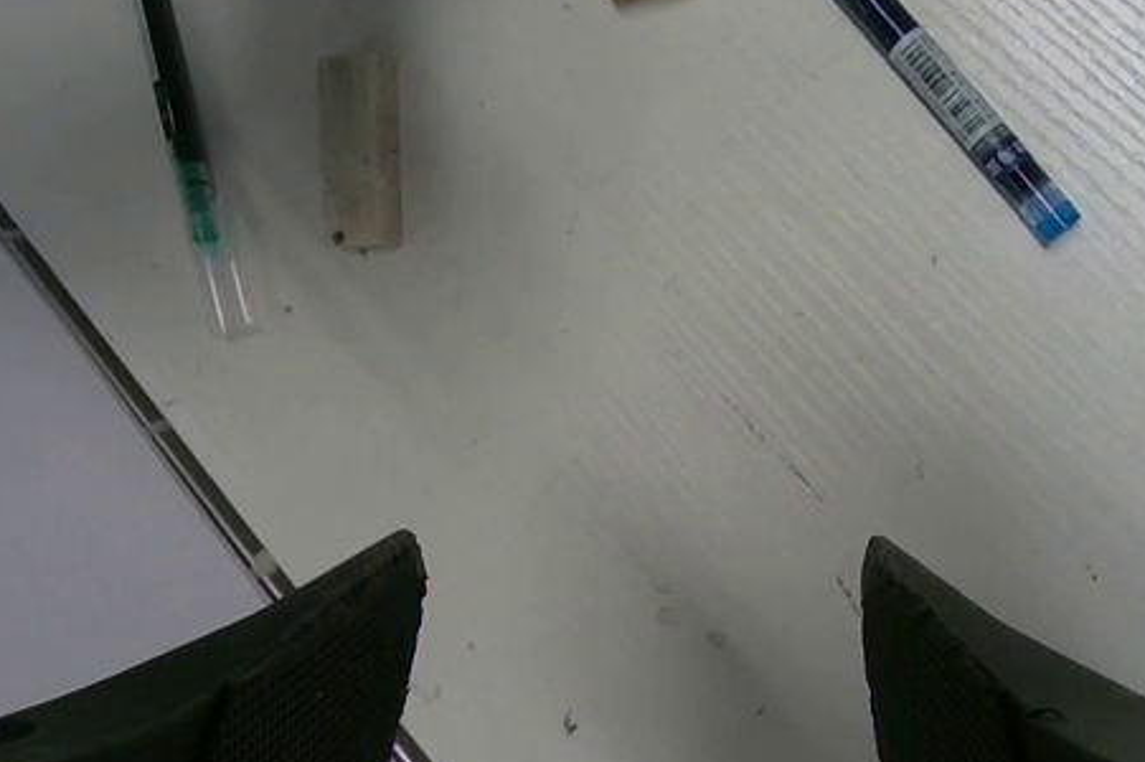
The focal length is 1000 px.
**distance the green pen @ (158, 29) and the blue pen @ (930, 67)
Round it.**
About 24cm, straight-line.

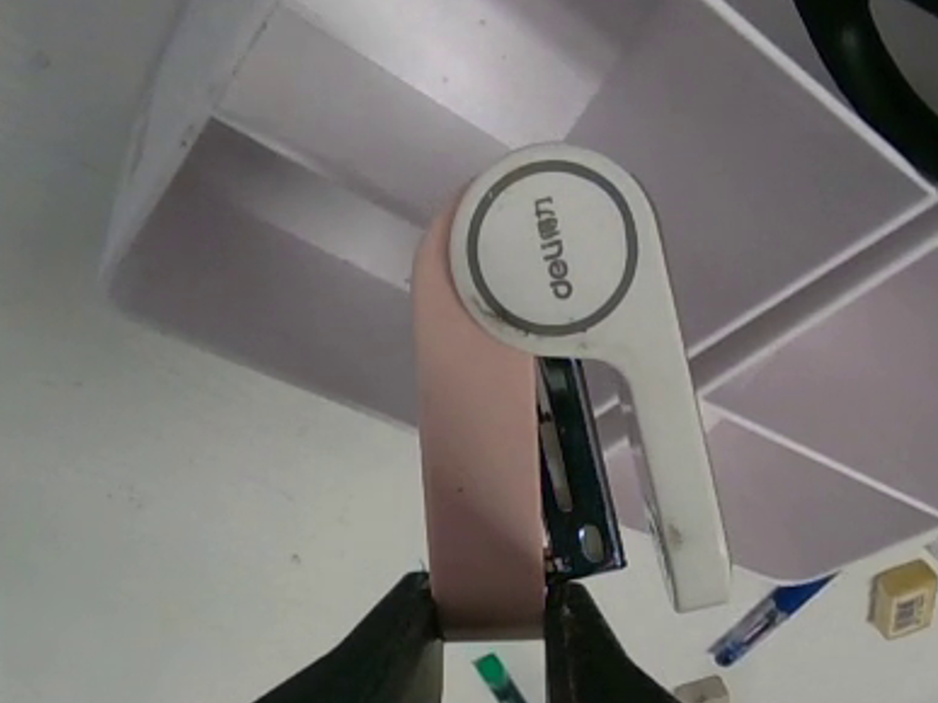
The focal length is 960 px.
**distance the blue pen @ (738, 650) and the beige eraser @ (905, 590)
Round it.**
About 7cm, straight-line.

